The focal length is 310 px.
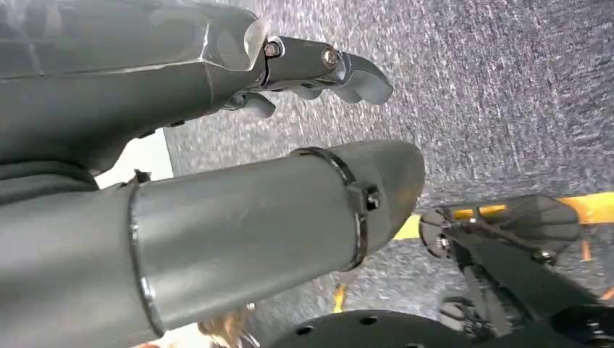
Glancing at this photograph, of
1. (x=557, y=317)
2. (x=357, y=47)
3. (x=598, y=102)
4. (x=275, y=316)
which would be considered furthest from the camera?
(x=275, y=316)

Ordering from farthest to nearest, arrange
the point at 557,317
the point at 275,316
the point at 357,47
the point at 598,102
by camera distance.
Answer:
the point at 275,316 → the point at 357,47 → the point at 598,102 → the point at 557,317

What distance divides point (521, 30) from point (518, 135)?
0.157 meters

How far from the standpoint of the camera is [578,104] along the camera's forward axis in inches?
16.96

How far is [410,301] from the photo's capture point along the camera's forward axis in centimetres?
62.5

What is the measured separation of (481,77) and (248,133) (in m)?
0.543

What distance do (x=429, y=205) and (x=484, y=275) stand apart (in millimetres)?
277

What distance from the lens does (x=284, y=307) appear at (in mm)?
833

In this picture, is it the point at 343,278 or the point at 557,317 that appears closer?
the point at 557,317

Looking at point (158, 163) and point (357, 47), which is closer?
point (357, 47)

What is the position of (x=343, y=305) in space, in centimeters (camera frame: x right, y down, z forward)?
(7.3, 30.4, 72.5)

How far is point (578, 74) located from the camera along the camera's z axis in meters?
0.427

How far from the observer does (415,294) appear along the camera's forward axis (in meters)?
0.620

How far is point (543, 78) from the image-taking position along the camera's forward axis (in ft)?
1.476

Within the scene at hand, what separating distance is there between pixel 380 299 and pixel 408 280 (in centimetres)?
8.5

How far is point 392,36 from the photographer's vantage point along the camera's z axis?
1.872 feet

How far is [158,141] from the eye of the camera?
3.315ft

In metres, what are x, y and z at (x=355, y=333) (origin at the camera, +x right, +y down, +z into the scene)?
(0.020, 0.070, 0.138)

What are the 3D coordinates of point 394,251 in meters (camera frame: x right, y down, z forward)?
(0.168, 0.155, 0.631)

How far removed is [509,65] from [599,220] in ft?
0.843

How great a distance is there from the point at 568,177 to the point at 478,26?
0.877 feet

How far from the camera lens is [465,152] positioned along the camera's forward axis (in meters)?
0.524

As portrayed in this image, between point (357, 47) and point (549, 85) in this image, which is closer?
point (549, 85)
